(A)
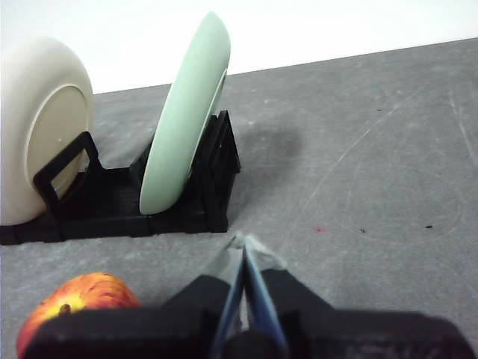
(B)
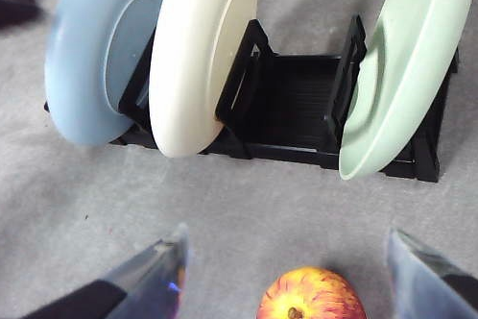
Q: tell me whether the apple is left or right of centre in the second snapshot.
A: right
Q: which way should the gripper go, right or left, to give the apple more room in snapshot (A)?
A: right
